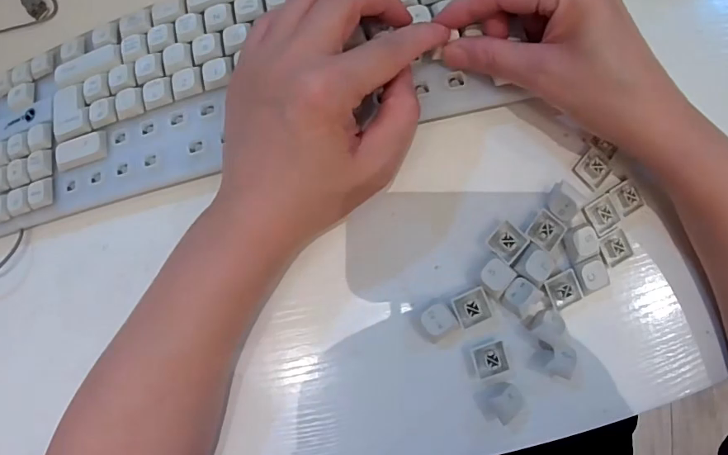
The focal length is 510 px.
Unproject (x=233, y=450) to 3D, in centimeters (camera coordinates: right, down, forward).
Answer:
(-6.9, 12.2, 25.2)

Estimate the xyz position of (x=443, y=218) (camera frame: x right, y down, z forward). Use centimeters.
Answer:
(4.2, -0.5, 26.2)

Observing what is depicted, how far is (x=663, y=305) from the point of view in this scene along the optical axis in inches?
9.47

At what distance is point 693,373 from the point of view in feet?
0.769

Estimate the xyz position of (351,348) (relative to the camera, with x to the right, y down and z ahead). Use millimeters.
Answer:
(-6, 62, 254)

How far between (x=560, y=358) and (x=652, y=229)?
88mm

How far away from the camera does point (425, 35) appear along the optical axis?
0.743ft

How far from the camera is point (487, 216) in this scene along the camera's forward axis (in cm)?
26.0

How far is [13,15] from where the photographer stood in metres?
0.309

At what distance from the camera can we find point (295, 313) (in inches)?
10.22

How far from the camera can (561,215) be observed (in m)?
0.248

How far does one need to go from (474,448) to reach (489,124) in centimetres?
17.1

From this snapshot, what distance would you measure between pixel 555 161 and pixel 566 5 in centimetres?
9.2

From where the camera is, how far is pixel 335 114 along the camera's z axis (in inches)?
8.05

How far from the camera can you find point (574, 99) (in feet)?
0.684

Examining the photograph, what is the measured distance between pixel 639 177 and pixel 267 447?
0.247 m
